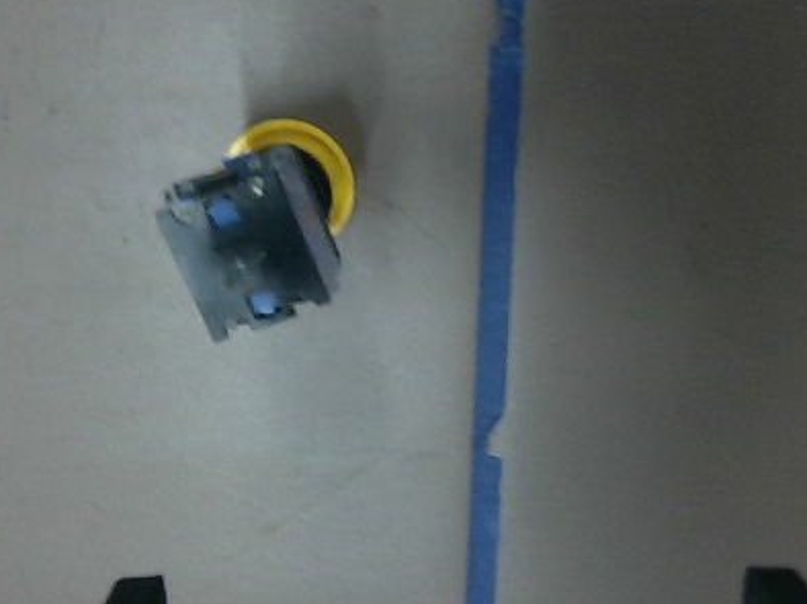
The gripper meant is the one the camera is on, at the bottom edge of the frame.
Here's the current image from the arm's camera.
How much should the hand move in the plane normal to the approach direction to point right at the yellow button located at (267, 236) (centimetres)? 3.7 centimetres to the left / 5.5 centimetres up
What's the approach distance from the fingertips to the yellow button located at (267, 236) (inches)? around 2.3 inches
